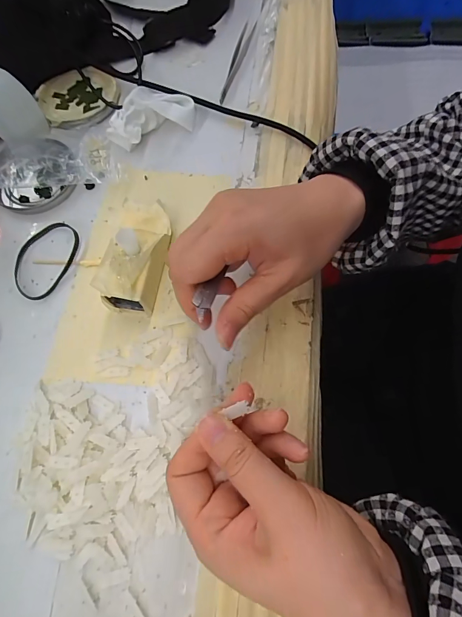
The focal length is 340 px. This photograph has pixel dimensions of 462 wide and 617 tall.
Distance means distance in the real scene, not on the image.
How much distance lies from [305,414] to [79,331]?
0.180m

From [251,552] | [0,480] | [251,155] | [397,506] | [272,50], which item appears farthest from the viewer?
[272,50]

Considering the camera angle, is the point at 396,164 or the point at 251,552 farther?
the point at 396,164

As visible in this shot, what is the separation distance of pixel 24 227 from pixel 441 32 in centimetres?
73.5

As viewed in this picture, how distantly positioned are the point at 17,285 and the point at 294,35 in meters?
0.376

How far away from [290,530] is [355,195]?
0.185 m

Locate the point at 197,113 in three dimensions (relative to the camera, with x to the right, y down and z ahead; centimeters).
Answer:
(-3.3, -19.2, 33.7)

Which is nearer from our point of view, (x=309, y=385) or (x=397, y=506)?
(x=397, y=506)

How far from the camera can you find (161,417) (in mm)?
238

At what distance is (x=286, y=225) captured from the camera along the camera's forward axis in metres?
0.192

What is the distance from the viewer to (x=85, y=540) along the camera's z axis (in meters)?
0.212

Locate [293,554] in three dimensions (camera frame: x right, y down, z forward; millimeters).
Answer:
(26, 101, 139)

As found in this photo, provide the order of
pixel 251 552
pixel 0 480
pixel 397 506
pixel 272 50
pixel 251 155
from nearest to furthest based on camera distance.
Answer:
1. pixel 251 552
2. pixel 397 506
3. pixel 0 480
4. pixel 251 155
5. pixel 272 50

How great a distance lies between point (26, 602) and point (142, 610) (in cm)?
7.1

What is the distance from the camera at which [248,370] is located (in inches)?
9.81

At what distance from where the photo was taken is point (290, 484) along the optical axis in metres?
0.154

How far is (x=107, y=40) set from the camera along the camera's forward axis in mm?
365

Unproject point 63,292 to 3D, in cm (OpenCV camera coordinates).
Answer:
(-13.6, -1.3, 27.8)

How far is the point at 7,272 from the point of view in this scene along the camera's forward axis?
28.4 cm

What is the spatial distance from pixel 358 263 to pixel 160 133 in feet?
0.737

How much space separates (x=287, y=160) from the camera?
0.314m

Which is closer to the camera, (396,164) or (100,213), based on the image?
(396,164)

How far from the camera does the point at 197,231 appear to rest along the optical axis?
197 millimetres
